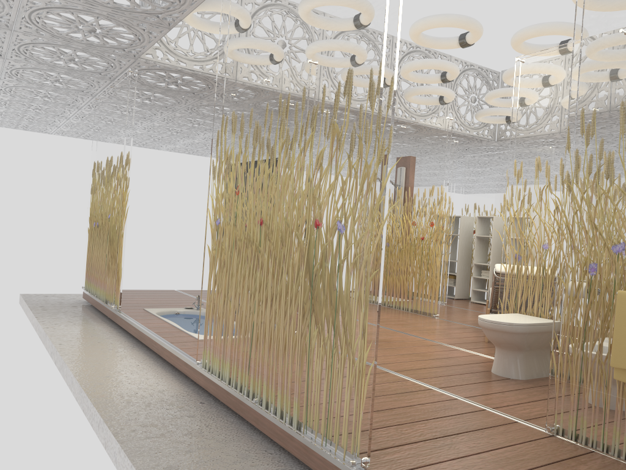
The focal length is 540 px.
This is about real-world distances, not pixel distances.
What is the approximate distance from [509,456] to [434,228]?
15.5ft

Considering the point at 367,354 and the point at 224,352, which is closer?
the point at 367,354

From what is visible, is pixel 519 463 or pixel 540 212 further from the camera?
pixel 540 212

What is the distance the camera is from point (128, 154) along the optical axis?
232 inches

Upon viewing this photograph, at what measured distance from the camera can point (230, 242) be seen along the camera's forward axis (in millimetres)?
3375

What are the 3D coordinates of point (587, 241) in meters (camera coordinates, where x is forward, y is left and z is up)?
(2.74, -1.39, -0.03)

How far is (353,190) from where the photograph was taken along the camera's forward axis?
7.68 ft

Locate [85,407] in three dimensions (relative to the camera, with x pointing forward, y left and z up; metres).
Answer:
(3.49, 1.47, -1.11)

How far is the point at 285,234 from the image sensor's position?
9.23 ft

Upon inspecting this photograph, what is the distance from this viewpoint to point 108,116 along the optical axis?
6.59 metres

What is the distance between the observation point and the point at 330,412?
2.39 m

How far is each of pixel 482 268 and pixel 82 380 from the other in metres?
7.14

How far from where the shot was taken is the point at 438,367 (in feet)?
13.9

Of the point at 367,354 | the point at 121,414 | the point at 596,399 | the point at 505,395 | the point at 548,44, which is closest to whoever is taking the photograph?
the point at 367,354

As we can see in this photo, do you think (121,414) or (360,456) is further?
(121,414)

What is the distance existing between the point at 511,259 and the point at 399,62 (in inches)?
181

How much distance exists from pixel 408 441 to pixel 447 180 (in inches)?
192

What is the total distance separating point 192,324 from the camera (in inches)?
220

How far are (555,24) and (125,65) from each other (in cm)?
467

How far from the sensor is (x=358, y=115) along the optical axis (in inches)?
92.1

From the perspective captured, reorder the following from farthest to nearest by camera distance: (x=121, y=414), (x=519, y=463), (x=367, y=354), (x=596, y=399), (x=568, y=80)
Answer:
(x=568, y=80) → (x=121, y=414) → (x=596, y=399) → (x=519, y=463) → (x=367, y=354)

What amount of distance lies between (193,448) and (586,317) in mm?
2097

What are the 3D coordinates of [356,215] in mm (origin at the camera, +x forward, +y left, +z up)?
(2309, -186, 82)
